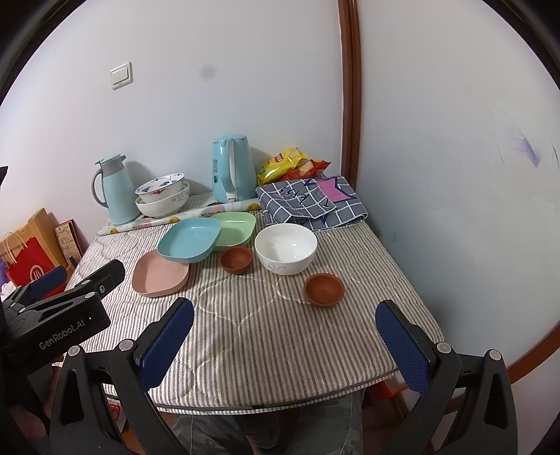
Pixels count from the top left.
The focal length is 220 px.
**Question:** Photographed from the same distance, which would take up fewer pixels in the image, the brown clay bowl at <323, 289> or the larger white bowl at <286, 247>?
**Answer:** the brown clay bowl

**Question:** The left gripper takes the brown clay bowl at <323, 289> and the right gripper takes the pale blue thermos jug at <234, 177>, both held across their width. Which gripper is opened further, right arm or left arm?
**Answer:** right arm

